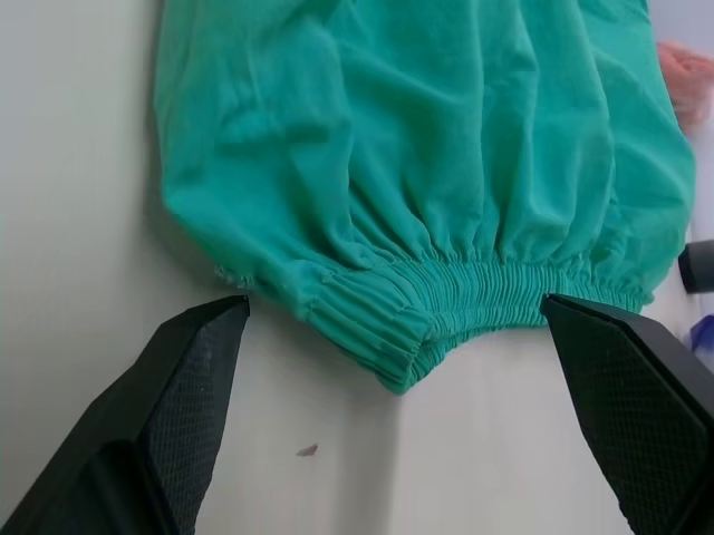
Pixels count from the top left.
**how far between the spot at pixel [298, 268] and the spot at pixel [142, 197]
Give it in m.**
0.036 metres

**Please report the distance between the lens and the spot at pixel [663, 243]. Give it in m.**
0.197 metres

**Please estimate how far the spot at pixel [165, 431] lies from the spot at pixel [146, 221]. Give it in m.**
0.047 metres

**Identify the one closer to the camera: the spot at pixel [548, 129] or the spot at pixel [146, 221].**
The spot at pixel [146, 221]

**the depth at the spot at pixel [142, 197], in m?**
0.092 metres

**If I drew a straight line from the spot at pixel [548, 129] to the spot at pixel [663, 243], how long would it be, in m?**
0.089 metres

**Which object, the spot at pixel [298, 268] or the spot at pixel [165, 431], has more distance to the camera?**
The spot at pixel [298, 268]

